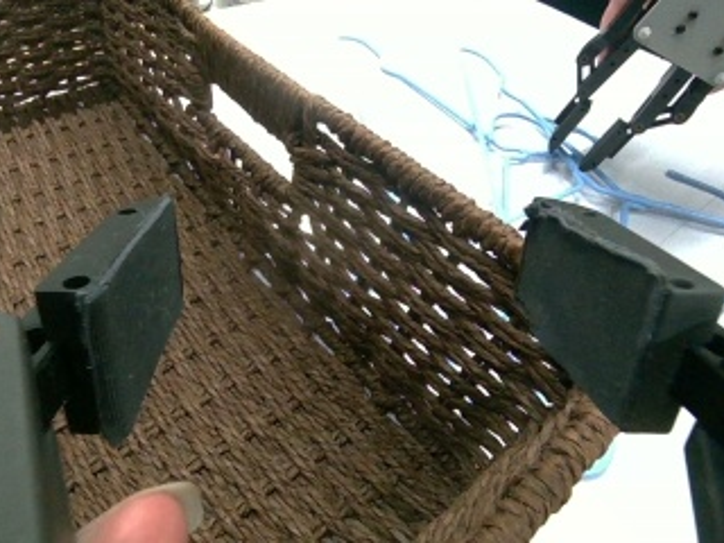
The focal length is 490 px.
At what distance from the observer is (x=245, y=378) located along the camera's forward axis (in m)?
0.225

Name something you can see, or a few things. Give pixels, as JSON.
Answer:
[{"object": "blue wires", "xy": [559, 152]}]

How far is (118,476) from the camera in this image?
0.614 feet

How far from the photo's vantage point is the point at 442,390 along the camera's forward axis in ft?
0.639

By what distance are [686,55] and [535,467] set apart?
309mm

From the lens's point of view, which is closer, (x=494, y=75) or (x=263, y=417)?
(x=263, y=417)

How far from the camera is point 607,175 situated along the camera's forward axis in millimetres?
398

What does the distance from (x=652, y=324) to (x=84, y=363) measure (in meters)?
0.087

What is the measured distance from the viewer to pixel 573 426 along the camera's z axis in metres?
0.112

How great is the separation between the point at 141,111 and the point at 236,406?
223 mm

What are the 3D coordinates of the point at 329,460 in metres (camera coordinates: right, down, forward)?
(-0.014, 0.080, 0.208)

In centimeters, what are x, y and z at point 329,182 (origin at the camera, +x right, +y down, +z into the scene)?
(-1.4, -3.7, 20.1)

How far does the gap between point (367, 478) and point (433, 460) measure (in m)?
0.031

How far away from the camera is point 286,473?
20.1cm

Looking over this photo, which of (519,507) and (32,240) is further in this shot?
(32,240)

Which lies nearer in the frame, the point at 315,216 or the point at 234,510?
the point at 234,510

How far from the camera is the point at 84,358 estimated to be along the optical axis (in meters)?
0.071

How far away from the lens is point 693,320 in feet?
0.255
